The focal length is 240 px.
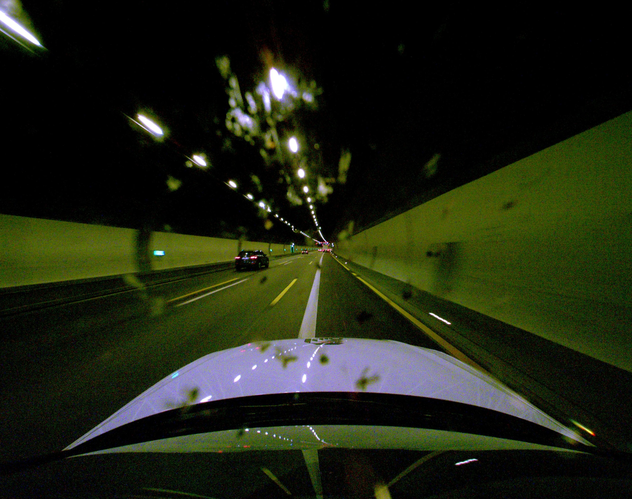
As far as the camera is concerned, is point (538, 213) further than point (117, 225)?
No

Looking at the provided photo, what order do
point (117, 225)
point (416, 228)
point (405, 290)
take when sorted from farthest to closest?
point (117, 225)
point (416, 228)
point (405, 290)

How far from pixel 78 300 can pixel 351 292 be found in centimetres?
862

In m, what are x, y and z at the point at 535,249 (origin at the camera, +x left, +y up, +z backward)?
(-3.75, -0.03, -4.12)

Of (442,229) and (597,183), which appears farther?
(442,229)

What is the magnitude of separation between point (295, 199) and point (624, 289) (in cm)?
2978

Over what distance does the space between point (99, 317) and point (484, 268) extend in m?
9.10

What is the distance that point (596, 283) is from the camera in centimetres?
315

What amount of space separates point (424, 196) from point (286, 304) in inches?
225

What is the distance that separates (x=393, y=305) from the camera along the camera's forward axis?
6.41 metres

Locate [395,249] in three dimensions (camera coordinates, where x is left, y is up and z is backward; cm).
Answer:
(-382, -5, -1198)

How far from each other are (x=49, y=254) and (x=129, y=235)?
4.64 meters

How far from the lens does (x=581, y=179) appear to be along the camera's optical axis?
334cm

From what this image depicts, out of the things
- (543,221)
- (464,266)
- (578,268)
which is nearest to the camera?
(578,268)

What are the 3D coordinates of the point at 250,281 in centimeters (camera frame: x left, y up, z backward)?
(342, -164, -1163)

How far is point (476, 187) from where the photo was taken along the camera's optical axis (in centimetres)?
546

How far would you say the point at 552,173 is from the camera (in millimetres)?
3707

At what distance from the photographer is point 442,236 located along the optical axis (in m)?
7.32

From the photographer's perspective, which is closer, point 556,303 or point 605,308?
point 605,308

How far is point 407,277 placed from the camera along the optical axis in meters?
9.71

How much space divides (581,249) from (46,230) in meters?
18.4

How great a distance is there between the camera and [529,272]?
165 inches

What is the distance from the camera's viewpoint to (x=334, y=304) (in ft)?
21.7
